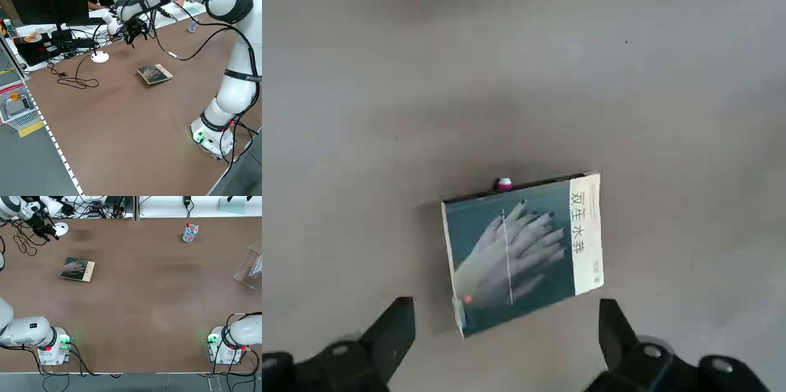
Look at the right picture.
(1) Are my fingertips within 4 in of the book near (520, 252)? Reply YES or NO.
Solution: NO
